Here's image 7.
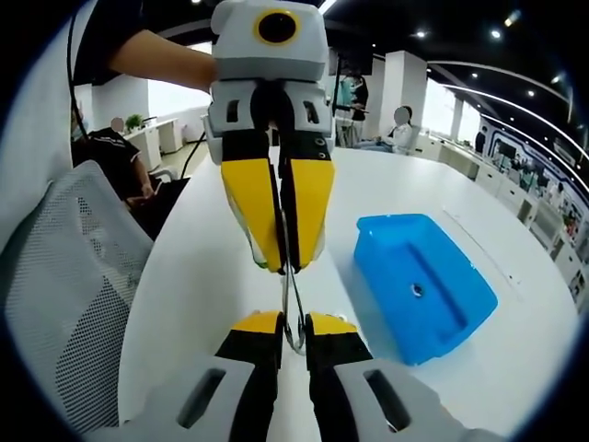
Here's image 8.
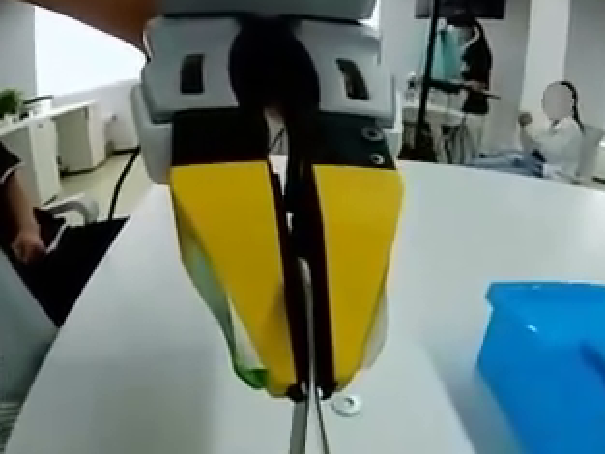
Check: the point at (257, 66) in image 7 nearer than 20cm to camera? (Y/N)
Y
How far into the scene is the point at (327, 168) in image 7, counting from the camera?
8.8cm
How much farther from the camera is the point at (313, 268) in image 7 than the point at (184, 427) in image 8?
4.7cm
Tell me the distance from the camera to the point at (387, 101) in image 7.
326.9cm
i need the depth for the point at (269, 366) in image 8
6.8cm
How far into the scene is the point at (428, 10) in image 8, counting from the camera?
178.1cm
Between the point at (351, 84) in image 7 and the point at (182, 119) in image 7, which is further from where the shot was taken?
the point at (182, 119) in image 7
